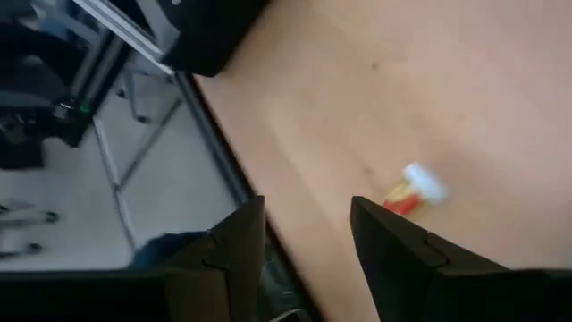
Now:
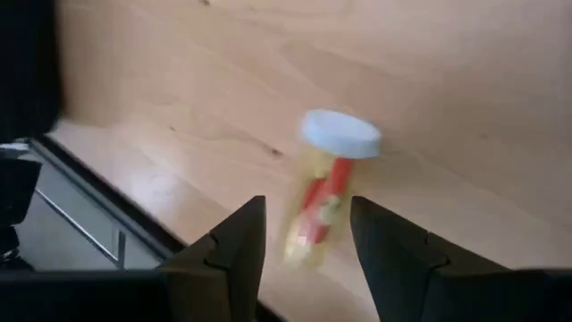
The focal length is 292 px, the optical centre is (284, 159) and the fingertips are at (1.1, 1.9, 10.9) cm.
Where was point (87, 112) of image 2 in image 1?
[239, 79]
